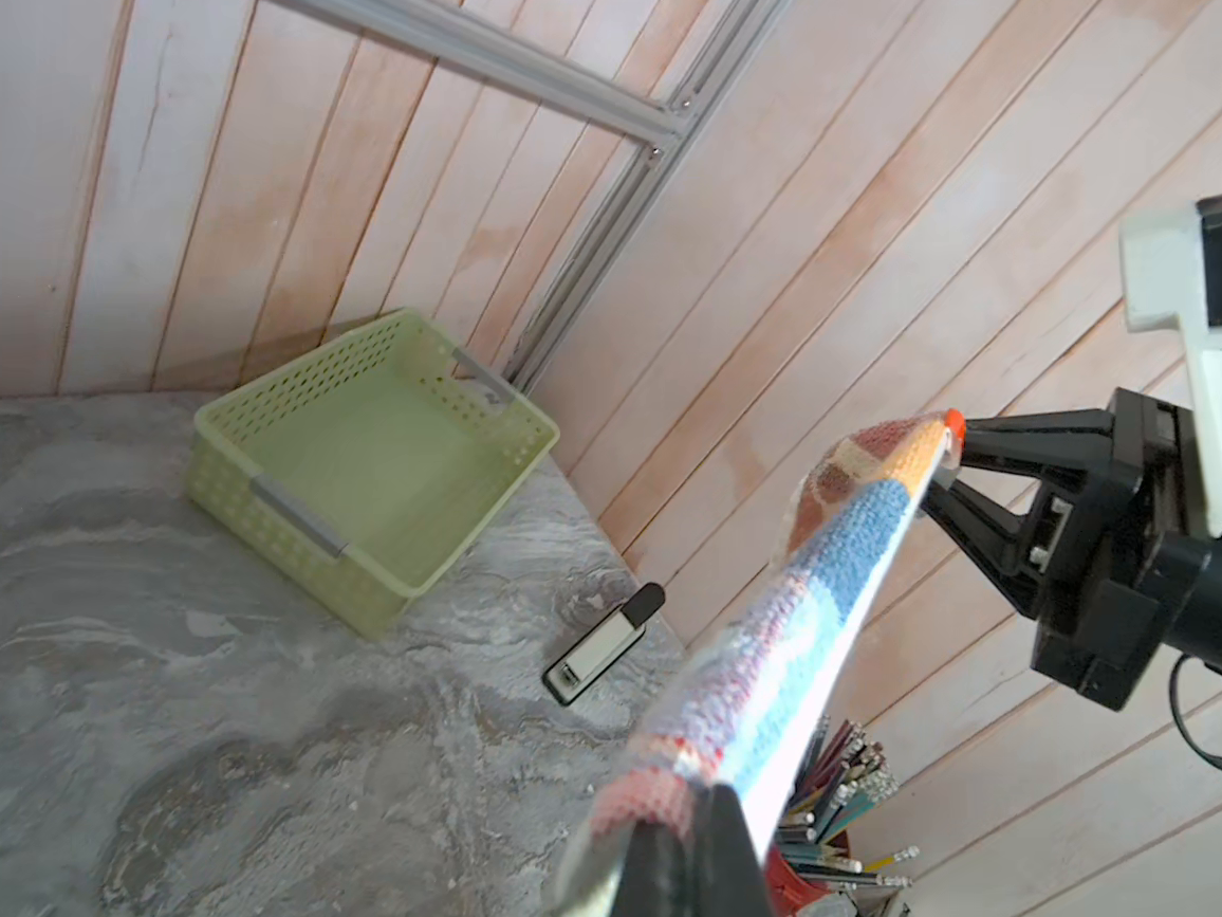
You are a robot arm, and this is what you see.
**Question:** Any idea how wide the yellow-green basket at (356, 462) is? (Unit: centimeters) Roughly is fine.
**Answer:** About 23 cm.

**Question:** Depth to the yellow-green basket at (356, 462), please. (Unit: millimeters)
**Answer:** About 683 mm.

